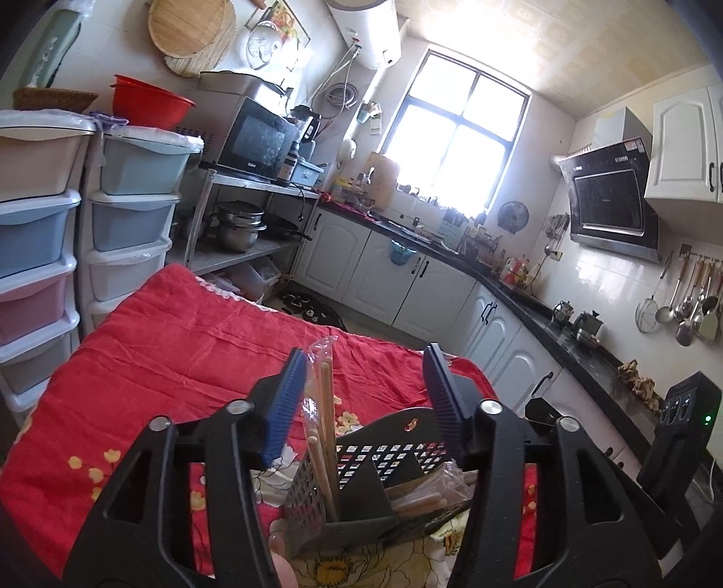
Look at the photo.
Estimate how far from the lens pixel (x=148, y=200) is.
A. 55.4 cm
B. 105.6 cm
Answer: A
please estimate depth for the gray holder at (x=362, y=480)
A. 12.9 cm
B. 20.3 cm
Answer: B
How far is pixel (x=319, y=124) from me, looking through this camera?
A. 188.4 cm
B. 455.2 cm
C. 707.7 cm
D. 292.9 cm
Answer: A
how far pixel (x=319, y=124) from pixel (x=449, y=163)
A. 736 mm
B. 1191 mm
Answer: B
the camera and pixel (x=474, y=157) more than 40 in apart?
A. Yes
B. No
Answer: A
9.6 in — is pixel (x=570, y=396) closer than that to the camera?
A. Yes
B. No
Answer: B
